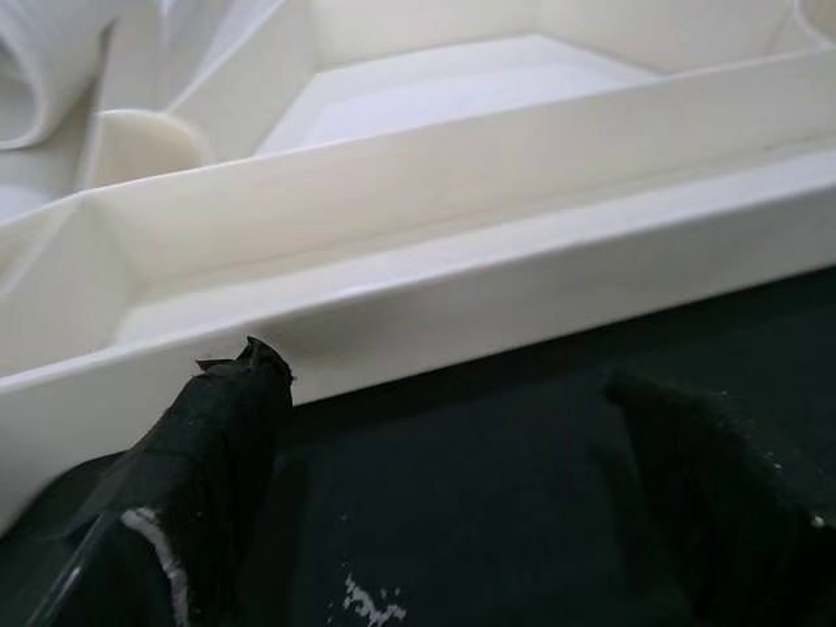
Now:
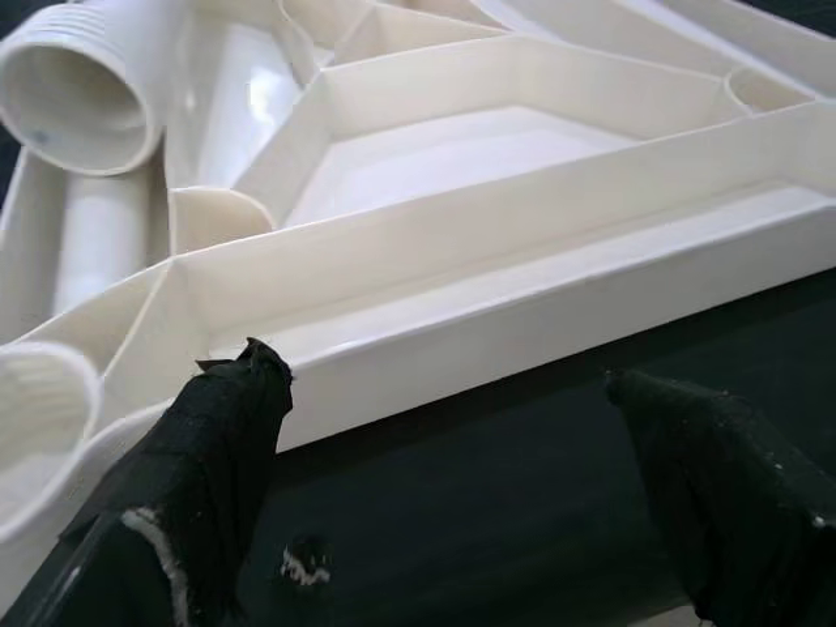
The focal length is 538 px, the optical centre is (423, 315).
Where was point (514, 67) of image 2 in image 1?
out of view
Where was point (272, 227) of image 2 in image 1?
[212, 158]
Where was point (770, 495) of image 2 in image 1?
on the gripper
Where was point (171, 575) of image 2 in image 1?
on the gripper
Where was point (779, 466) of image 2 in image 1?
on the gripper
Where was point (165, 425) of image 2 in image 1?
on the gripper
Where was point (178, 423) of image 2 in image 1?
on the gripper
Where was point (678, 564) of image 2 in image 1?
on the gripper
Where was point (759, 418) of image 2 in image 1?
on the gripper
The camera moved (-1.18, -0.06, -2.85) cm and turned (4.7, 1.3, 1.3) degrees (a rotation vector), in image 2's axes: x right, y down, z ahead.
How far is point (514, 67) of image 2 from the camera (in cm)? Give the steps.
In image 1: out of view, so can't triangulate
Estimated depth ≈ 25.8 cm
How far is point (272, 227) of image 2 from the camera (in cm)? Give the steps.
In image 1: (212, 158)
Lens distortion: small
With the camera's turn undone = (212, 158) rotated by (-4.7, -1.3, -1.3) degrees = (199, 209)
Disparity in x = 199 - 272 = -73 px
Pixels from centre = 199 - 423 = -224 px
Depth = (focal length × move right - pixels from centre × move ahead) / disparity = (538 × (-1.18) - (-224) × (-2.85)) / (-73) = (-634.84 - 638.4) / (-73) = -1273.24 / (-73) = 17.4 cm
